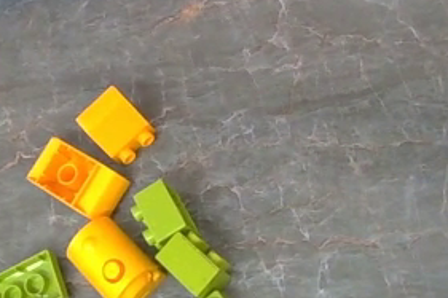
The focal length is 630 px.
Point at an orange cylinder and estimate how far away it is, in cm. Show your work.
Pixel: (102, 254)
Endpoints: (79, 231), (146, 297)
Apparent span = sqrt((146 - 79)^2 + (297 - 231)^2) = 94 px
Real span ≈ 5.3 cm
Distance = focal length * real span / apparent span = 630 * 5.3 / 94 = 35.5 cm
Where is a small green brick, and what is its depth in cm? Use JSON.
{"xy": [29, 286], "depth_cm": 38.0}
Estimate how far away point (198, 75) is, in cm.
40.5
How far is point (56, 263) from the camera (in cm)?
38.1
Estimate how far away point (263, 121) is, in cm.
38.0
